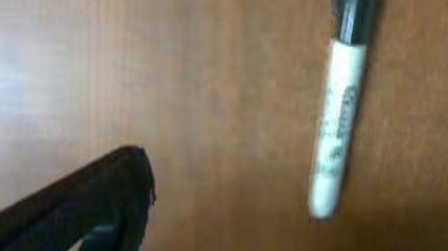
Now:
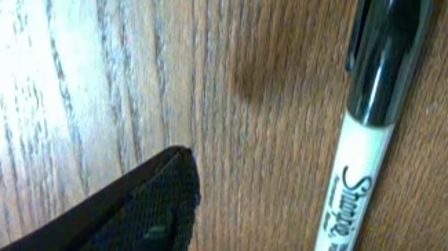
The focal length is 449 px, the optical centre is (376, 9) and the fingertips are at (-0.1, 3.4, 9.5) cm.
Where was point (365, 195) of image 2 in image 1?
[352, 101]
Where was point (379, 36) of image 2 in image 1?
out of view
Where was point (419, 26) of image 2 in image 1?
out of view
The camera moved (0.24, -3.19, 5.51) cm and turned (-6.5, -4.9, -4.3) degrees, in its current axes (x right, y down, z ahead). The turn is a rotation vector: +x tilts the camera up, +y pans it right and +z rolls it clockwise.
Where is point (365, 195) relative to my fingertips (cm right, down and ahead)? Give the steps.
Same point in image 1: (352, 101)
Lens distortion: small
Corrected for the turn = (352, 101) rotated by (6.5, 4.9, 4.3) degrees = (386, 48)
Parallax in y = 48 - 195 = -147 px
Pixels from centre = 48 - 9 = 39 px
Depth = (focal length * move down - pixels from centre * move ahead) / parallax = (449 * (-3.19) - 39 * 5.51) / (-147) = (-1432.31 - 214.89) / (-147) = -1647.2 / (-147) = 11.2 cm
Right of the camera = (x - centre x) * depth / focal length = (365 - 376) * 11.2 / 449 = -0.3 cm
Down from the camera = (y - centre y) * depth / focal length = (195 - 9) * 11.2 / 449 = 4.6 cm
Offset = (right, down, depth) - fingertips = (-0.3, 4.6, 11.2) - (-0.1, 3.4, 9.5) = (-0.2, 1.2, 1.7) cm
If I closed now, would that point be between the fingertips? no
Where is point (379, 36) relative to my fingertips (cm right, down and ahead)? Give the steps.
Same point in image 1: out of view, so can't triangulate
Depth: about 9.4 cm
Right of the camera = (x - centre x) * depth / focal length = (379 - 376) * 9.4 / 449 = 0.1 cm
Down from the camera = (y - centre y) * depth / focal length = (36 - 9) * 9.4 / 449 = 0.6 cm
Offset = (right, down, depth) - fingertips = (0.1, 0.6, 9.4) - (-0.1, 3.4, 9.5) = (0.2, -2.8, -0.1) cm
If I closed now, would that point be between the fingertips? no
